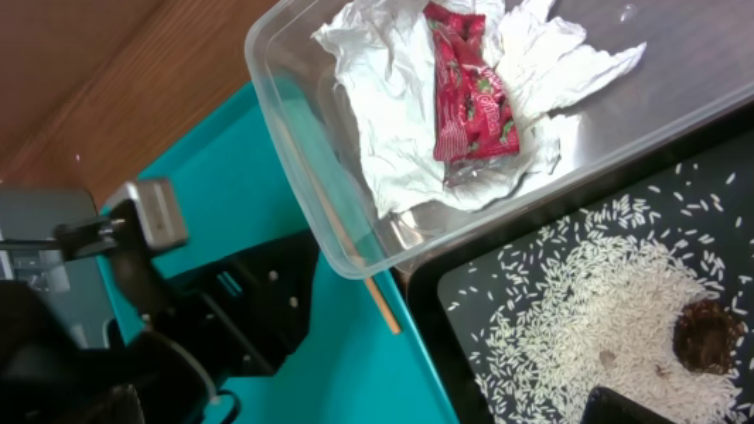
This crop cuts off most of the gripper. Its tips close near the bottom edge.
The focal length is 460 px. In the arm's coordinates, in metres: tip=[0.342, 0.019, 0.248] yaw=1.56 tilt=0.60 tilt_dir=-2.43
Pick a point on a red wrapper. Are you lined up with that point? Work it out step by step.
Red wrapper: at (474, 122)
Where the gripper would land if lowered vertically: (509, 295)
Error right in the picture ≈ -0.016 m
Error up in the picture ≈ 0.113 m
Picture right, in the arm's axes = (cos(yaw), sin(yaw)) = (cos(1.56), sin(1.56)) = (0.011, 1.000)
Picture up, in the arm's axes = (-sin(yaw), cos(yaw)) = (-1.000, 0.011)
Move = error right · picture right + error up · picture up = -0.016 · (0.011, 1.000) + 0.113 · (-1.000, 0.011) = (-0.113, -0.015) m
Target = tip + move = (0.342, 0.019) + (-0.113, -0.015) = (0.229, 0.004) m
Distance to move = √((-0.113)² + (-0.015)²) = 0.114 m
Lined up (within 0.02 m)? 0.114 ≥ 0.02, so no
